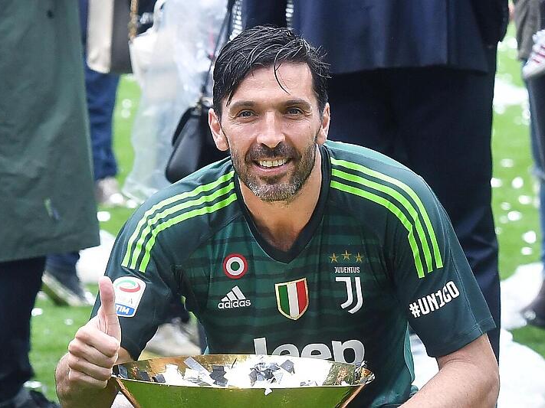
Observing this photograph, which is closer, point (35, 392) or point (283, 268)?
point (283, 268)

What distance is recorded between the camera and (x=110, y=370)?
442 cm

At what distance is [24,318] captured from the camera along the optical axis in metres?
6.75

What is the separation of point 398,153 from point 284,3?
22.3 inches

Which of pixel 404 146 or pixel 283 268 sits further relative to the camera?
pixel 404 146

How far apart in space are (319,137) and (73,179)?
196 centimetres

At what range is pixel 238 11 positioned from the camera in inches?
266

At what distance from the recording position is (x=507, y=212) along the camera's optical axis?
12.9 metres

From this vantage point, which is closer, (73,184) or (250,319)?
(250,319)

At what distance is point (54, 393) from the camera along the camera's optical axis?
7.45m

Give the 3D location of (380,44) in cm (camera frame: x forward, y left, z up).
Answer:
(586, -29, 43)

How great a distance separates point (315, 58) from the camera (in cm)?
511

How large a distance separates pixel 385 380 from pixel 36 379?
2.74 metres

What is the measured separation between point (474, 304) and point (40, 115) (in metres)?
2.05

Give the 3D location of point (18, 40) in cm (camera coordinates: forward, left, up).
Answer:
(646, 75, 48)

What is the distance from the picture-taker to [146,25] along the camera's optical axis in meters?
7.61

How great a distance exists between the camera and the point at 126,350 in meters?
4.90

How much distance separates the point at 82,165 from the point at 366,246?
201cm

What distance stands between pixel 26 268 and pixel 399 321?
5.89 ft

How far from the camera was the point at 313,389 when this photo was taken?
426cm

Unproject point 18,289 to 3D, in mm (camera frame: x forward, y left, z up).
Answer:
(6653, 768, -260)
